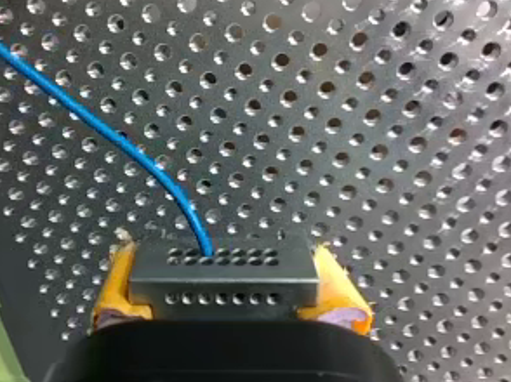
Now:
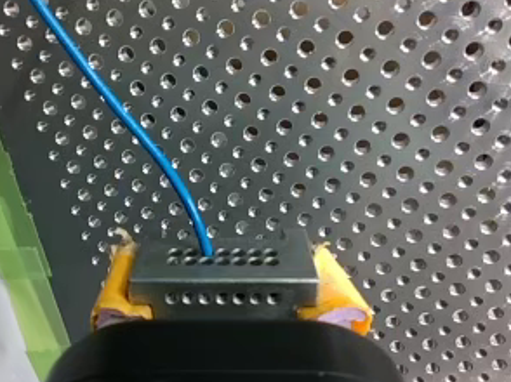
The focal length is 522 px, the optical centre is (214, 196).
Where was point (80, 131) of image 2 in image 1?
[21, 156]
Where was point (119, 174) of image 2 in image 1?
[64, 200]
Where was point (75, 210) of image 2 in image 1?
[20, 238]
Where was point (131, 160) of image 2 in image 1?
[75, 185]
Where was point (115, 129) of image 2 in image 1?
[57, 154]
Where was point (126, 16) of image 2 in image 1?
[62, 41]
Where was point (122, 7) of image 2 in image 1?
[58, 32]
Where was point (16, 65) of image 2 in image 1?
out of view
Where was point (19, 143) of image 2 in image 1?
out of view
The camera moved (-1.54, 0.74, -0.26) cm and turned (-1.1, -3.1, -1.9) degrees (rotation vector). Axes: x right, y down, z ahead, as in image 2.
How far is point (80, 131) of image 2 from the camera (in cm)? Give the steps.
In image 1: (21, 156)
Lens distortion: small
With the camera's turn undone = (21, 156) rotated by (1.1, 3.1, 1.9) degrees = (54, 141)
Parallax in x = 54 - 80 = -26 px
Pixels from centre = 54 - 214 = -160 px
Depth = (focal length × move right - pixels from centre × move ahead) / parallax = (522 × (-1.54) - (-160) × (-0.26)) / (-26) = (-803.88 - 41.6) / (-26) = -845.48 / (-26) = 32.5 cm
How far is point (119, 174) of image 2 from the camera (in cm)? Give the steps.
In image 1: (64, 200)
Lens distortion: small
With the camera's turn undone = (64, 200) rotated by (1.1, 3.1, 1.9) degrees = (94, 186)
Parallax in x = 94 - 119 = -25 px
Pixels from centre = 94 - 214 = -120 px
Depth = (focal length × move right - pixels from centre × move ahead) / parallax = (522 × (-1.54) - (-120) × (-0.26)) / (-25) = (-803.88 - 31.2) / (-25) = -835.08 / (-25) = 33.4 cm
